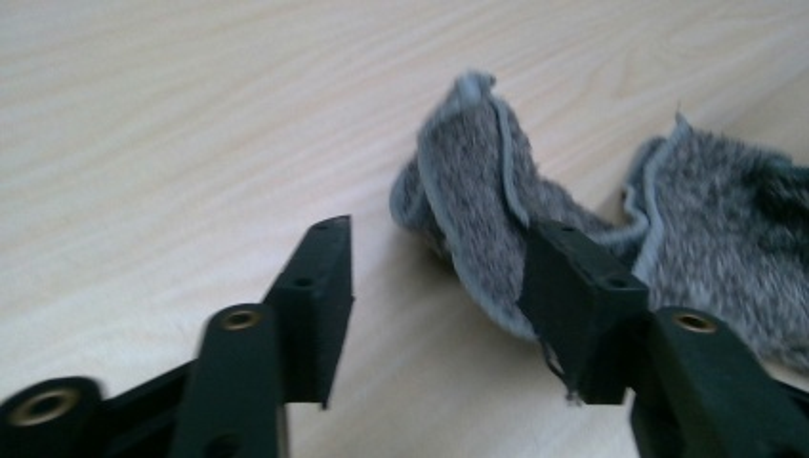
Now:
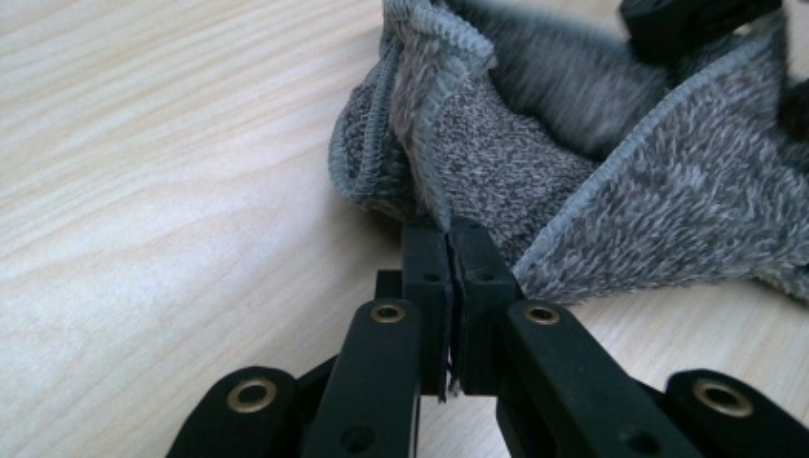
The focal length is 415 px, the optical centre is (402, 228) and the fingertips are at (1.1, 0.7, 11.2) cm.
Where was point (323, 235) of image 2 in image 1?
[379, 279]
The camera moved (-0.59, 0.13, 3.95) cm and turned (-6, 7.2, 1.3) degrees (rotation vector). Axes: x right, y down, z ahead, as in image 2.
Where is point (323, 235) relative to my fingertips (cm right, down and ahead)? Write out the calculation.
Same point in image 1: (379, 279)
Lens distortion: small
Without the rotation = (379, 279) rotated by (6, -7.2, -1.3) degrees = (327, 237)
Disparity in x = 327 - 323 = 4 px, too small to triangulate
Estimated depth ~ 13.0 cm
Right of the camera = (x - centre x) * depth / focal length = (323 - 402) * 13.0 / 415 = -2.5 cm
Down from the camera = (y - centre y) * depth / focal length = (235 - 228) * 13.0 / 415 = 0.2 cm
From the fingertips = (right, down, depth) - fingertips = (-2.5, 0.2, 13.0) - (1.1, 0.7, 11.2) = (-3.6, -0.5, 1.8) cm
Between the fingers? no
